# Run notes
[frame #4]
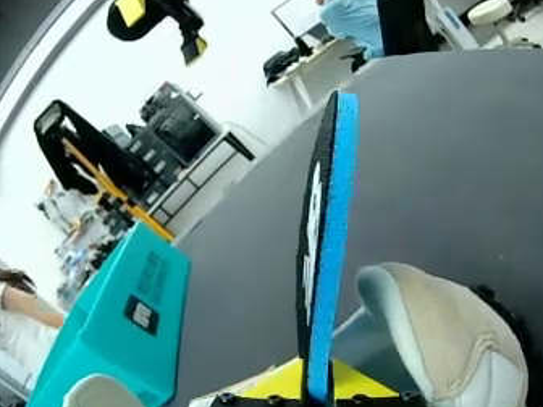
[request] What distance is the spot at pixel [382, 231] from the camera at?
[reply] 1.0 ft.
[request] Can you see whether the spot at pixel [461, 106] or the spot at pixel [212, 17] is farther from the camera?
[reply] The spot at pixel [212, 17].
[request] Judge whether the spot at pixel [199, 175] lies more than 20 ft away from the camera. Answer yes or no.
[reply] No.
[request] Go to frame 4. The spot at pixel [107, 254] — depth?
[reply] 9.5 ft.
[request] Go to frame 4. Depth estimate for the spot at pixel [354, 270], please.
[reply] 1.0 ft.
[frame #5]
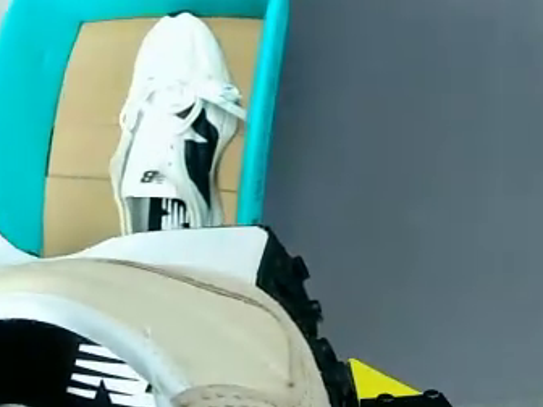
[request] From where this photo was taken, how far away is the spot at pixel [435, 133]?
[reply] 1.2 ft.
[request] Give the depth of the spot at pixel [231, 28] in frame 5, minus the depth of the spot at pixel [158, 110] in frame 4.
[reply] -7.2 ft.
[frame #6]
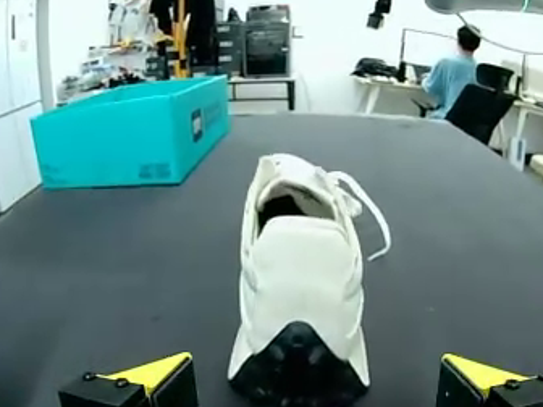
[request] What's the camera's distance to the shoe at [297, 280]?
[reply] 0.5 ft.
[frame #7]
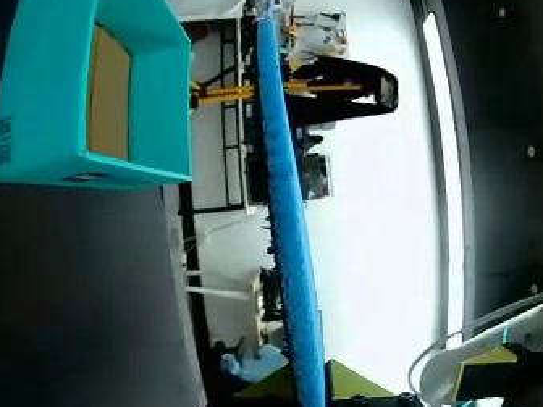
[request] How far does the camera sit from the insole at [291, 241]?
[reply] 0.3 ft.
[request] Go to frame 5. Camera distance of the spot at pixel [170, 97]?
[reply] 0.9 ft.
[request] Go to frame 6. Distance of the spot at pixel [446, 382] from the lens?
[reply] 0.3 ft.
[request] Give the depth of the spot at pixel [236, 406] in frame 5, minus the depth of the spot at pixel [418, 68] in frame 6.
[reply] -8.8 ft.
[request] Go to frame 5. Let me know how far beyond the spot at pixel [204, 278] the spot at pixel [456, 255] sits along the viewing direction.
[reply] 0.9 ft.
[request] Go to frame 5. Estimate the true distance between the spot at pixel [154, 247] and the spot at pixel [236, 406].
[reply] 0.2 ft.
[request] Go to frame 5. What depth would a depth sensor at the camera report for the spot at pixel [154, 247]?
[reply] 0.4 ft.
